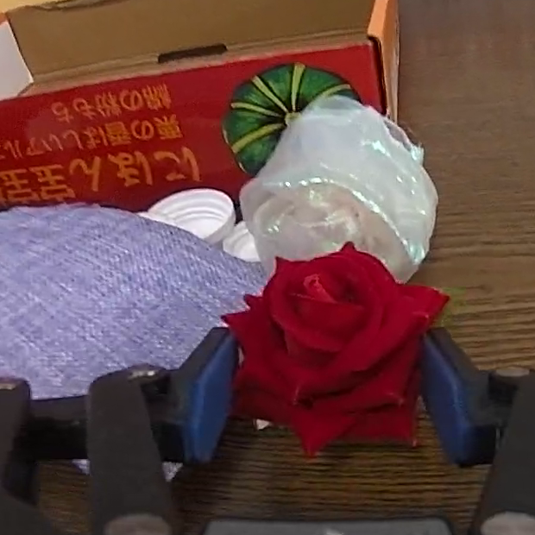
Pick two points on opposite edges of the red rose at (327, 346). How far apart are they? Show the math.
Actual size: about 4.8 cm
Opposite edges: (304, 451), (350, 247)
Size in the image = sqrt((350 - 304)^2 + (451 - 247)^2) = 209 px
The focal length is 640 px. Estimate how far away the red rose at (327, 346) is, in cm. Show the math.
Distance = focal length * actual size / size in the image = 640 * 4.8 / 209 = 14.7 cm
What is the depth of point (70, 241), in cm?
21.7
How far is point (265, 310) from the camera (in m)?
0.144
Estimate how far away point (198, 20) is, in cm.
48.0
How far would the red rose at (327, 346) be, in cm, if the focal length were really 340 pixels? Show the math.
Distance = focal length * actual size / size in the image = 340 * 4.8 / 209 = 7.8 cm
